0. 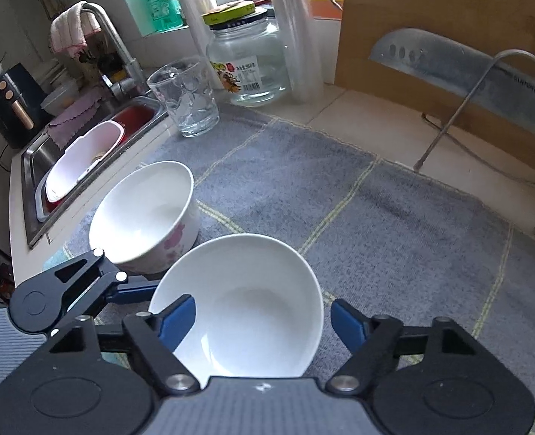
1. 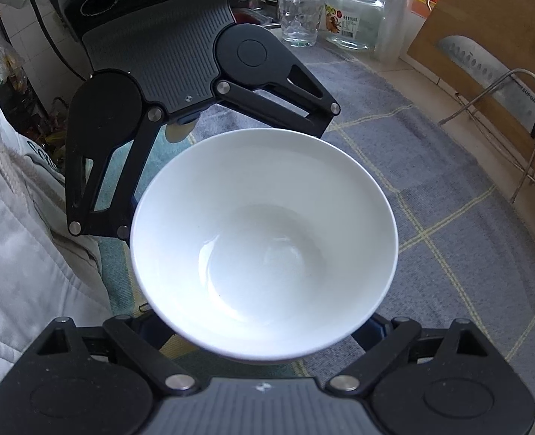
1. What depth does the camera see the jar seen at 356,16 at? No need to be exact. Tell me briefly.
Looks like 39cm.
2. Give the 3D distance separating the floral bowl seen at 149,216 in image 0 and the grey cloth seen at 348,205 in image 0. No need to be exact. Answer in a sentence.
I'd say 20cm.
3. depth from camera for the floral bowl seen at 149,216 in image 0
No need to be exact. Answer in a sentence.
It's about 27cm away.
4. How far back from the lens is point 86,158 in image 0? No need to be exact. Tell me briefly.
54cm, roughly.
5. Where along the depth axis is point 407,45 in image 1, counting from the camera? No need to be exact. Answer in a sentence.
Its depth is about 40cm.
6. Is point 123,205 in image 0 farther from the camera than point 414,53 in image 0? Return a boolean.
True
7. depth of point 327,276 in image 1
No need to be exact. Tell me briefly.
Around 13cm.
